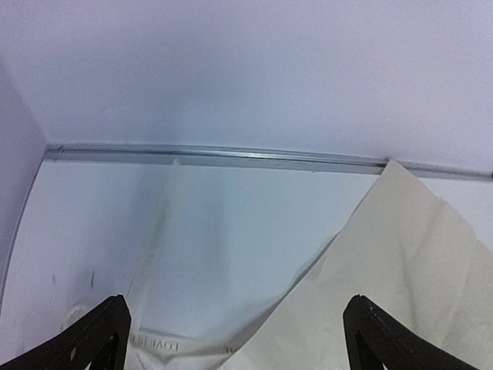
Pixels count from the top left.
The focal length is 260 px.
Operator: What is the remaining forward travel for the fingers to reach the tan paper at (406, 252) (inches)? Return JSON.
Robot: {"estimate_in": 8.1}
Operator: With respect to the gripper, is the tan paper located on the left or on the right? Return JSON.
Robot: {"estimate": "right"}
